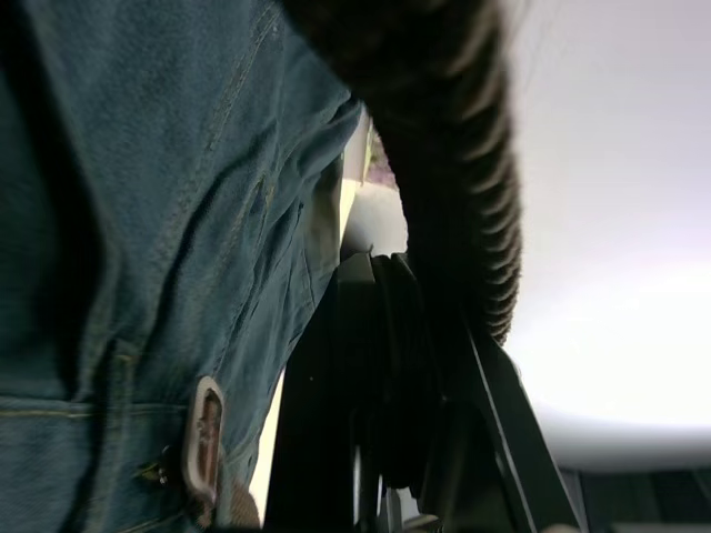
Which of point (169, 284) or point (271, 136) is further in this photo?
point (271, 136)

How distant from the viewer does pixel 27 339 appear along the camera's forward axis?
0.302 ft

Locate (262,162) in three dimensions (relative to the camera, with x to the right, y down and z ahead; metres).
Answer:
(-0.040, -0.045, 0.192)

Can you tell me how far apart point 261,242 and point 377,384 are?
0.17 metres

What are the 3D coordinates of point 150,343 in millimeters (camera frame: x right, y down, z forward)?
(-63, 24, 134)

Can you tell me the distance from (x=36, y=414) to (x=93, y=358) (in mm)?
17

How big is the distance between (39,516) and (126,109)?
9.6cm

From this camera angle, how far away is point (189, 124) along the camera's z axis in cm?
12.9

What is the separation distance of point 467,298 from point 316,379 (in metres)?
0.03

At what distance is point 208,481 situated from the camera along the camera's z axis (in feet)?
0.54

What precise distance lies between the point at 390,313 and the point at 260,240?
16.2 cm

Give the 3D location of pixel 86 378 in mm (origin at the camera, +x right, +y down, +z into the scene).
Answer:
(-66, 28, 107)

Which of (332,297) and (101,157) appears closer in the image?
(332,297)

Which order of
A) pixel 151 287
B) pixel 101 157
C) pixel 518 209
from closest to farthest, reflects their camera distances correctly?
pixel 518 209
pixel 101 157
pixel 151 287

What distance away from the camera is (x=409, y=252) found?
0.246 feet

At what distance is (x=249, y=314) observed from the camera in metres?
0.22

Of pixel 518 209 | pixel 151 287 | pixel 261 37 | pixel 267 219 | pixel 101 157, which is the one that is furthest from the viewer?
pixel 267 219

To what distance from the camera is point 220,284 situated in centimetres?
17.7

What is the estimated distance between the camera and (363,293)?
2.79 inches

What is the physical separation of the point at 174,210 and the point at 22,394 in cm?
6.1

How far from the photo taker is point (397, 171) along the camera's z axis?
0.06 m

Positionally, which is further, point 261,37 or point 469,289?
point 261,37

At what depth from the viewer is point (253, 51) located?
16.4cm
